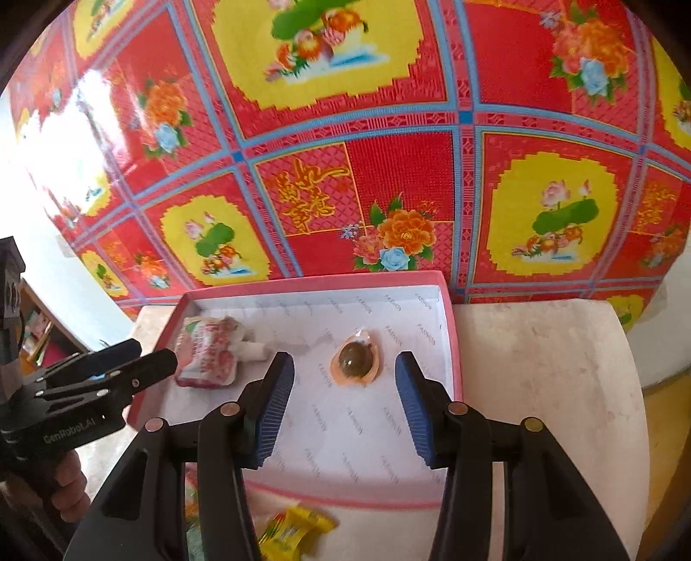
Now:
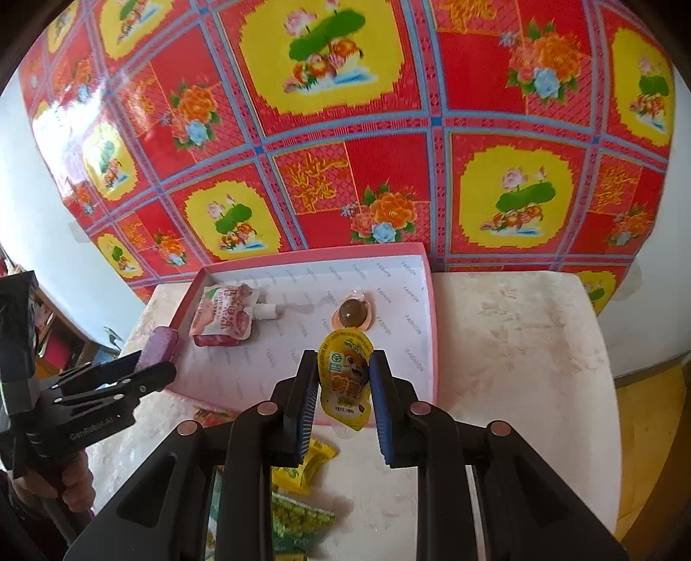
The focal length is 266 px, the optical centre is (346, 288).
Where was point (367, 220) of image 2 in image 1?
[374, 244]
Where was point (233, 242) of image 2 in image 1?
[217, 266]
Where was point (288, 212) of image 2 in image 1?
[277, 233]
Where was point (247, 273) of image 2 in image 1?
[233, 302]
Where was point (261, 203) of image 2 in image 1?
[244, 222]
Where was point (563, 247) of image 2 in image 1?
[597, 272]
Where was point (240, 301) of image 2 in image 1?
[223, 338]
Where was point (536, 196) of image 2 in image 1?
[577, 215]
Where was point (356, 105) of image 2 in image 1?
[360, 93]
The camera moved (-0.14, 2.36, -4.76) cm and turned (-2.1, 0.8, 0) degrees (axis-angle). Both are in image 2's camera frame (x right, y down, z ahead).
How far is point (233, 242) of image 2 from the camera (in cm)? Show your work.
Same point in image 1: (217, 266)
Lens distortion: too large to triangulate
Estimated depth ≈ 29.2 cm
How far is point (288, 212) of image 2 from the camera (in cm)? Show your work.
Same point in image 1: (277, 233)
Lens distortion: small
With the camera's turn undone = (277, 233) rotated by (2.1, -0.8, 0) degrees = (272, 223)
Disparity in x = 272 - 288 = -16 px
Pixels from centre = 272 - 346 = -74 px
Depth = (focal length * move right - pixels from centre * move ahead) / disparity = (266 * (-0.14) - (-74) * (-4.76)) / (-16) = (-37.24 - 352.24) / (-16) = -389.48 / (-16) = 24.3 cm
